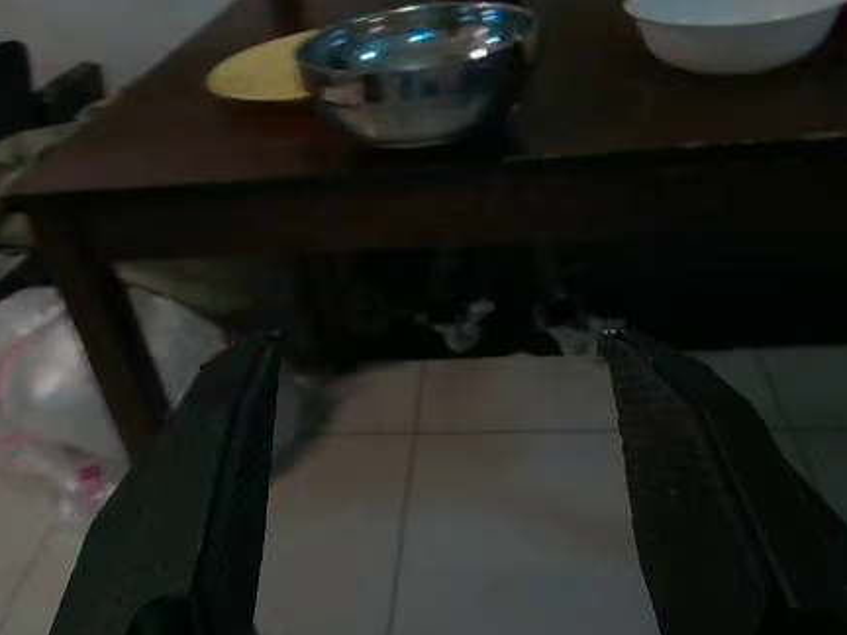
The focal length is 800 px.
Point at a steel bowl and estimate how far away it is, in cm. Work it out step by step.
Position in the image: (406, 77)
Edges: (302, 74), (526, 74)
Size in the image = 526 − 302 = 224 px
Actual size ≈ 14.0 cm
Depth = focal length × actual size ÷ size in the image = 800 × 14.0 ÷ 224 = 50.0 cm
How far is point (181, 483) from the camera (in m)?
0.08
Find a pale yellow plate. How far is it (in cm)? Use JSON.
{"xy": [263, 75], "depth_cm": 70.6}
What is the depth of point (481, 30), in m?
0.57
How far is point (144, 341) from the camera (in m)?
0.69
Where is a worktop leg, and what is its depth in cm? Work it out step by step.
Position in the image: (97, 296)
Edges: (80, 339), (134, 316)
Size in the image = √((134 − 80)² + (339 − 316)²) = 59 px
Actual size ≈ 4.7 cm
Depth = focal length × actual size ÷ size in the image = 800 × 4.7 ÷ 59 = 63.7 cm
